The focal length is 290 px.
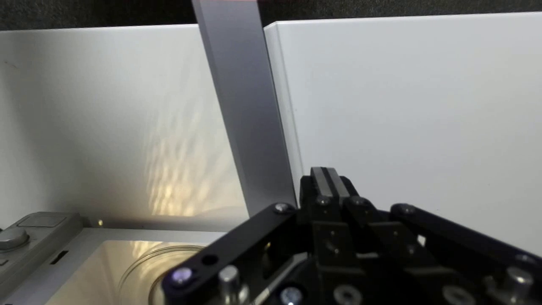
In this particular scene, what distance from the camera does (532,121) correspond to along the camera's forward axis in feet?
1.23

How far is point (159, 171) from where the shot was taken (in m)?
0.44

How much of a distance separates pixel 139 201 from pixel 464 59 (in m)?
0.49

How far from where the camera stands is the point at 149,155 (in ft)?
1.40

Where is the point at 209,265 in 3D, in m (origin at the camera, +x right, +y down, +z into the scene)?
(-0.018, 0.037, 0.093)

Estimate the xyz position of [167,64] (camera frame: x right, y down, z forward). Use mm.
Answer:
(-129, -115, 379)

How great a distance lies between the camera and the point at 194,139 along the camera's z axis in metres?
0.41

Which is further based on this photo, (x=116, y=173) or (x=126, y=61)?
(x=116, y=173)

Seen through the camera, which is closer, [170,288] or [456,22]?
[170,288]

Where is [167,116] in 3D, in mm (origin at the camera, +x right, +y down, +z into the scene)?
(-138, -50, 404)

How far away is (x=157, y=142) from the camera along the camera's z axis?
1.375 ft

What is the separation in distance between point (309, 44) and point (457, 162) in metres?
0.26

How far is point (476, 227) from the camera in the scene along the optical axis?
0.43 meters

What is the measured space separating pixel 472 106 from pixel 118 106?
0.47 m

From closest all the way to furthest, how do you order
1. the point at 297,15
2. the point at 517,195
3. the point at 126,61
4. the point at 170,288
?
the point at 170,288 < the point at 126,61 < the point at 517,195 < the point at 297,15

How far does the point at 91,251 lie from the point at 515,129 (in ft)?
1.98

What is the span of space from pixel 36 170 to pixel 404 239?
536mm

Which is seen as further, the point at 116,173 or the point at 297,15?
the point at 297,15

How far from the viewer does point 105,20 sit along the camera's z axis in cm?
122.1

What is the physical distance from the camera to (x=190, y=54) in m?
0.37

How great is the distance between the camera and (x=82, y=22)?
123.1cm

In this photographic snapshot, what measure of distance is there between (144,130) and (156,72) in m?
0.09

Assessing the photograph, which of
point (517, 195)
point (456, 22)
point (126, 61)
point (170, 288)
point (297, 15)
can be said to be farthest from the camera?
point (297, 15)
